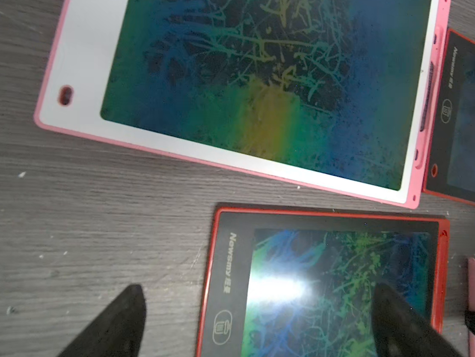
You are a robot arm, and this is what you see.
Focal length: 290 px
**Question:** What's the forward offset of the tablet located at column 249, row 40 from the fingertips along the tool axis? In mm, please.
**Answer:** 138 mm along the approach axis.

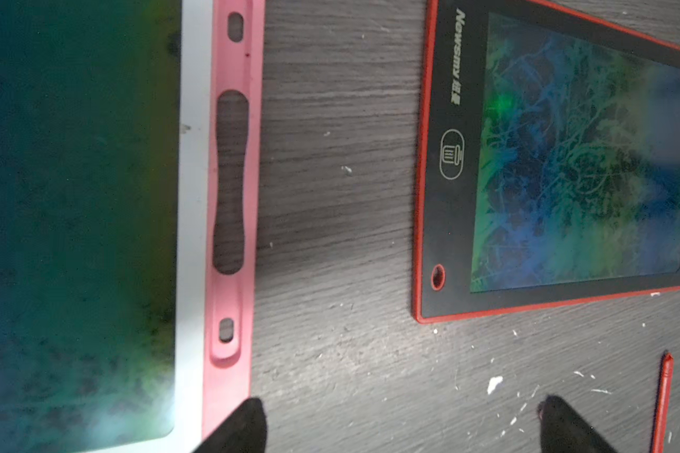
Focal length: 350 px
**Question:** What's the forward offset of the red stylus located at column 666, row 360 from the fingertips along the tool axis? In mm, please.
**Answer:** 117 mm along the approach axis.

